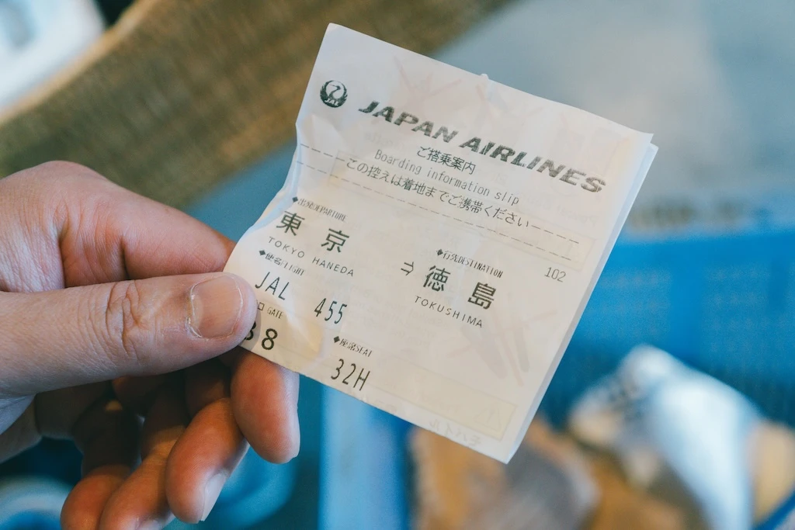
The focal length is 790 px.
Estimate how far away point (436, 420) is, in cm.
17.9
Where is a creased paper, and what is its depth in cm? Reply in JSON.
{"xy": [435, 237], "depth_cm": 18.6}
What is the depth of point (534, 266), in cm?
18.1
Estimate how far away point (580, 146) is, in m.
0.186
